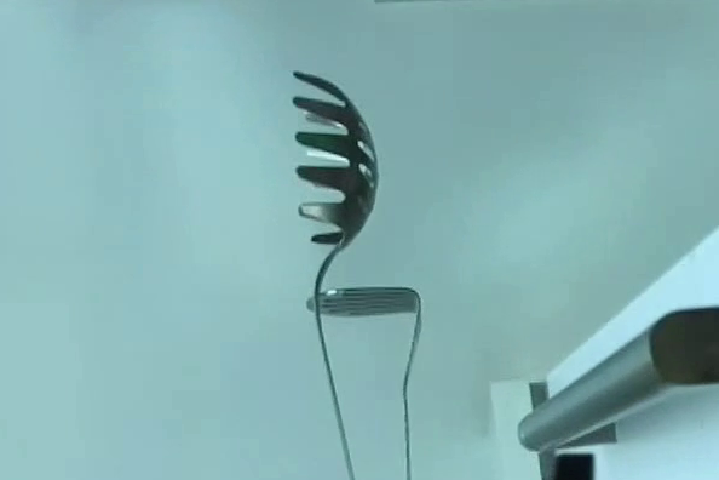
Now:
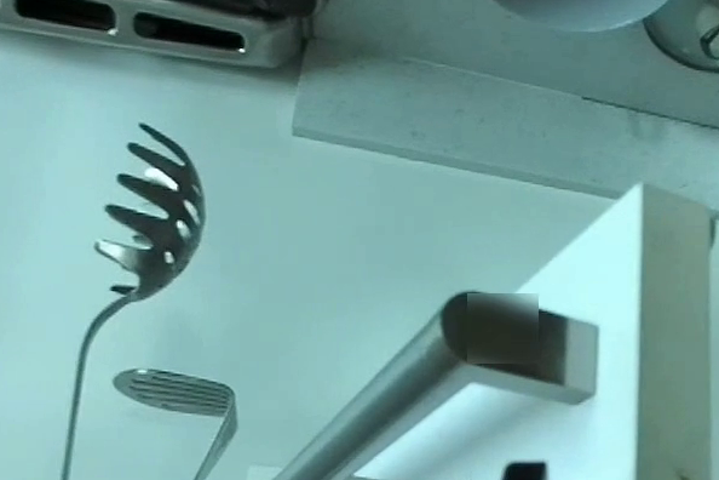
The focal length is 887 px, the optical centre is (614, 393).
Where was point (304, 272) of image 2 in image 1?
[427, 146]
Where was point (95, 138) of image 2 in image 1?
[197, 47]
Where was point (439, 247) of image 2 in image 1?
[550, 88]
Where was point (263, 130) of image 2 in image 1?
[348, 2]
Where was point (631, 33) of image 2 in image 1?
out of view
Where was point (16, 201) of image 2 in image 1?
[147, 141]
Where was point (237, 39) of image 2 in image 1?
out of view
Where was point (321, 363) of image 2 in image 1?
[468, 235]
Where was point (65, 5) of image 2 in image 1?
out of view
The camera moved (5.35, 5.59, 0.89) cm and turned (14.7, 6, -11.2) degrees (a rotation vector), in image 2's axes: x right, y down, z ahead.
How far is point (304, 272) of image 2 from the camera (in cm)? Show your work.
Same point in image 1: (427, 146)
Lens distortion: small
Corrected for the turn = (427, 146) rotated by (-14.7, -6, 11.2) degrees = (367, 336)
Shift in y = 336 − 272 = 64 px
Pixels from centre = 336 − 393 = -57 px
Depth = (focal length × move down − pixels from centre × move ahead) ÷ shift = (887 × 5.59 − (-57) × 0.89) ÷ 64 = (4958.33 − (-50.73)) ÷ 64 = 5009.06 ÷ 64 = 78.3 cm
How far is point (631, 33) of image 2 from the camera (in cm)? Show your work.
Same point in image 1: out of view, so can't triangulate
Depth ≈ 82.1 cm
